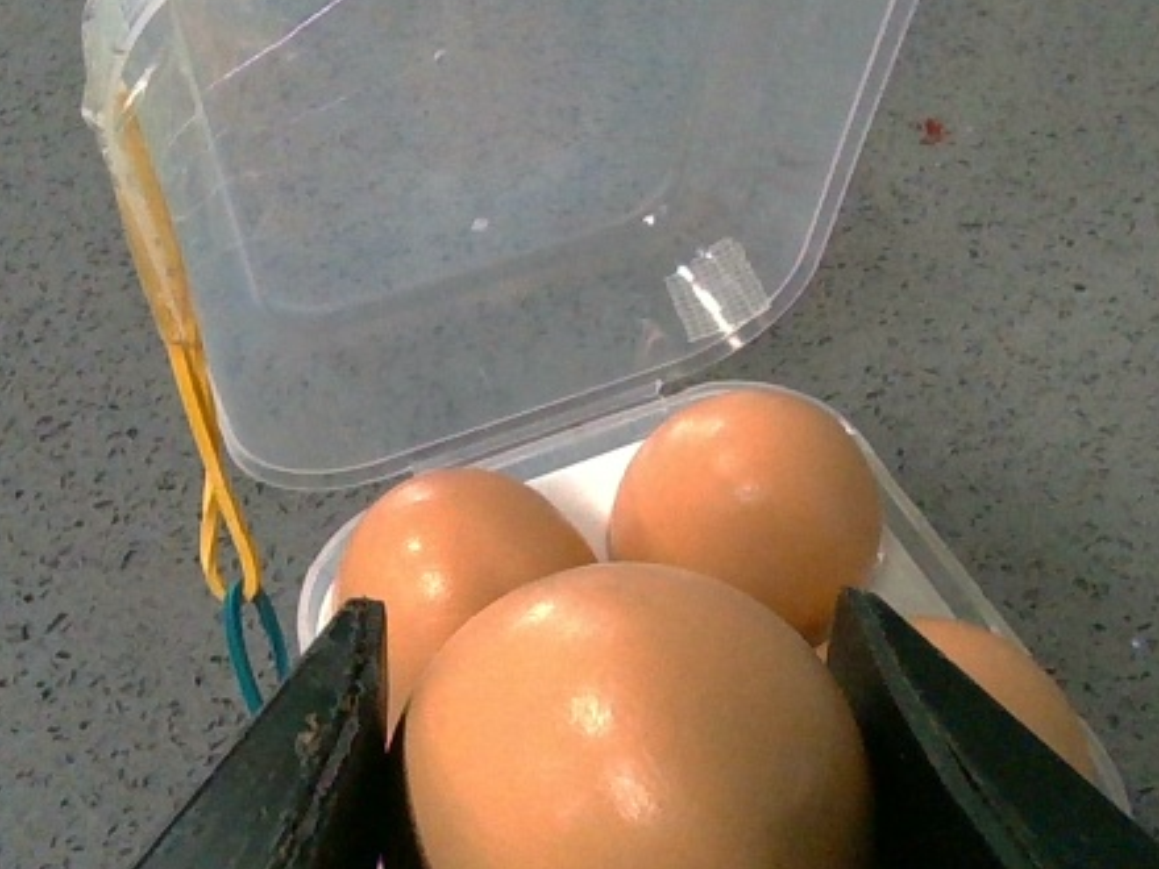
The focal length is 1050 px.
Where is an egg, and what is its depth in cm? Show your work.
Location: (636, 838)
Edges: (404, 790), (870, 790)
Size in the image = 870 − 404 = 466 px
Physical size ≈ 3.7 cm
Distance from the camera = focal length × physical size / size in the image = 1050 × 3.7 / 466 = 8.3 cm
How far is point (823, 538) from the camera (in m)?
0.154
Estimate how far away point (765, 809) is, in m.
0.077
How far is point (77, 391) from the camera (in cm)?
24.2
